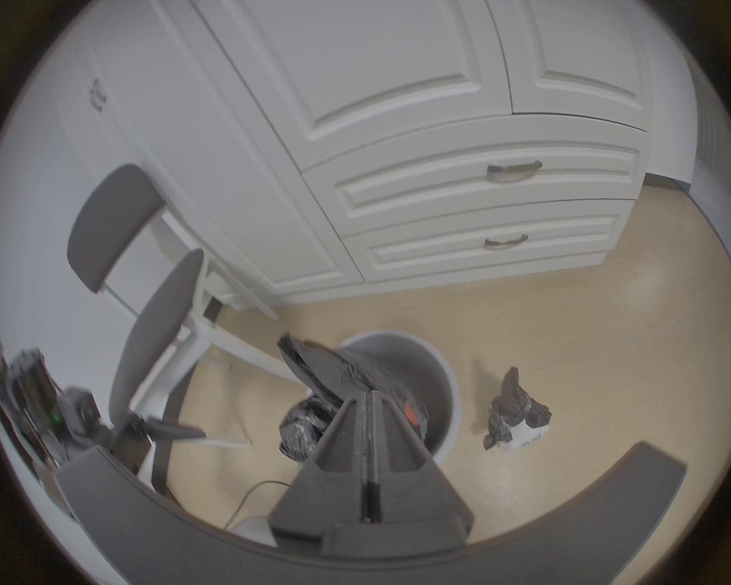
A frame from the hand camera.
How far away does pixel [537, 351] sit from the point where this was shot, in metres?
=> 0.380 metres
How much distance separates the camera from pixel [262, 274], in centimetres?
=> 65.0 centimetres
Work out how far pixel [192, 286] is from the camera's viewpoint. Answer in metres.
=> 0.288 metres
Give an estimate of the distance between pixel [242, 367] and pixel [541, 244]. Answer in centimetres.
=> 109.9 centimetres
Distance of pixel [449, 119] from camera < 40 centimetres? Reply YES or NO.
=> YES
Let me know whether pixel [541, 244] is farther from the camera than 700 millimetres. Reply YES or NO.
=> NO
